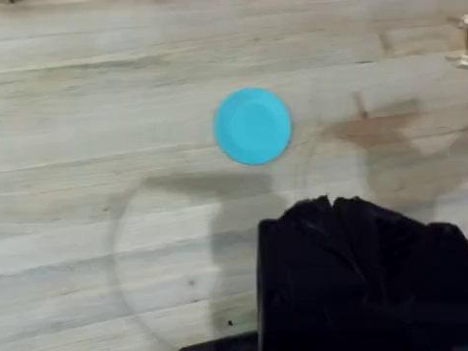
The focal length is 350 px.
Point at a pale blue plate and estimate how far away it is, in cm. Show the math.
Location: (252, 121)
Edge pixels: (214, 126), (291, 126)
Span in pixels = 291 - 214 = 77 px
Physical span: about 11.5 cm
Depth = focal length * physical span / span in pixels = 350 * 11.5 / 77 = 52.3 cm
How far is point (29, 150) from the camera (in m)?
0.498
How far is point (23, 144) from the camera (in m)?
0.497
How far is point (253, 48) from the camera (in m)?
0.548
